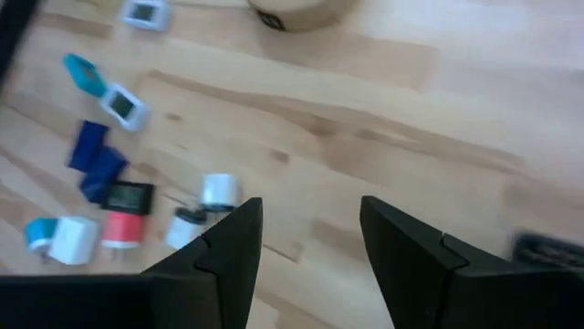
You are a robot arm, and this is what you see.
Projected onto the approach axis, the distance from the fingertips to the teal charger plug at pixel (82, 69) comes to 28.8 centimetres.
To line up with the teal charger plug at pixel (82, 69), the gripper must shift left.
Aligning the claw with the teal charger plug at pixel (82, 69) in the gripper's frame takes 26.9 centimetres to the left and 3.6 centimetres up.
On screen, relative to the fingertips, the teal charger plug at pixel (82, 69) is higher.
